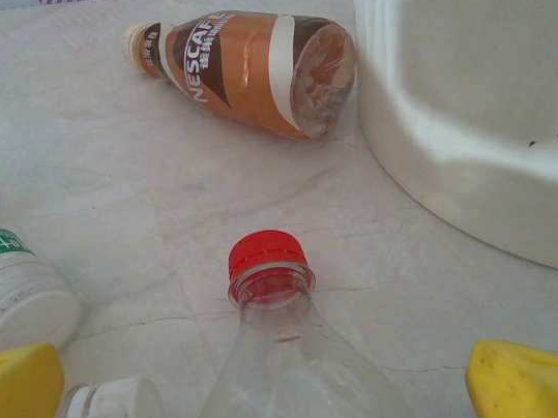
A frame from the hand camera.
**Question:** From the camera's point of view, which is nearer: the white cap at <117, 417> or the spot at pixel <193, 220>?
**Answer:** white cap at <117, 417>

**Question:** What depth would a depth sensor at the camera report for the spot at pixel <398, 287>? (in cm) Number only.
**Answer:** 16.9

**Question:** What is the distance between the camera and the spot at pixel <499, 387>? (in cm) Number only.
**Answer:** 8.4

**Question:** Tell me which of the spot at pixel <205, 383> and the spot at pixel <285, 77> sits nearer to the lens.
**Answer:** spot at pixel <205, 383>

**Question:** how far away is the spot at pixel <468, 176> from the camera in this shot
(in cm) Number only.
**Answer:** 15.4

**Question:** How far into the scene is the spot at pixel <23, 337>, counting from the camera? (in cm) Number only.
**Answer:** 14.1

**Question:** Judging from the image, how far is the white cap at <117, 417> from the spot at pixel <193, 220>? (in cm) Number only.
**Answer:** 11.0

